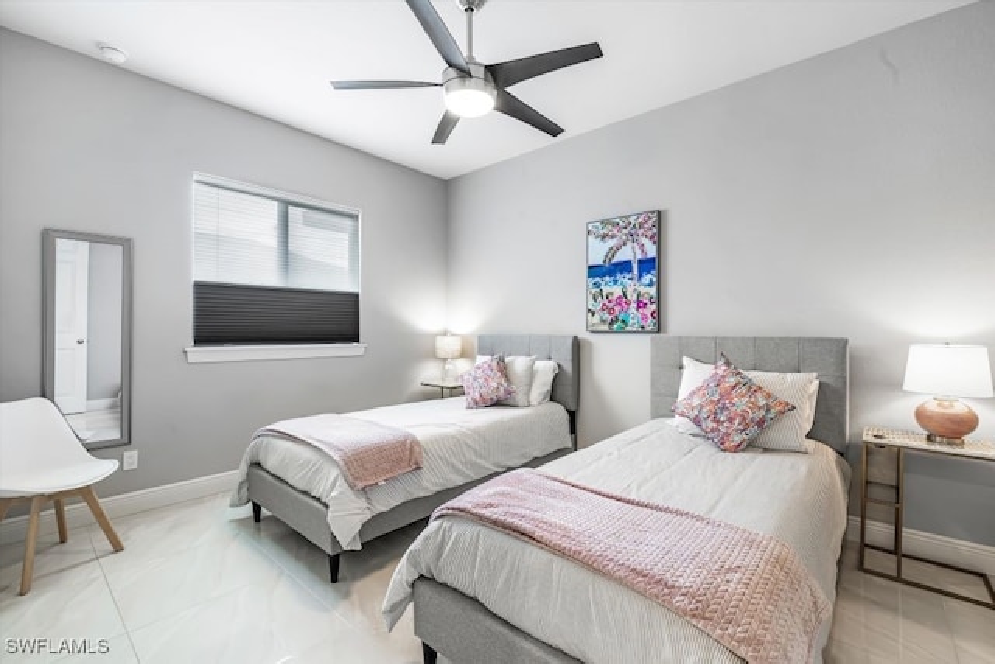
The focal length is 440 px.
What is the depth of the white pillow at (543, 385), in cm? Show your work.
Opposite edges: (547, 359), (540, 404)
Real size ≈ 37.4 cm
Apparent size = √((547 − 540)² + (404 − 359)²) = 46 px
Depth = focal length × real size ÷ apparent size = 440 × 37.4 ÷ 46 = 357.7 cm
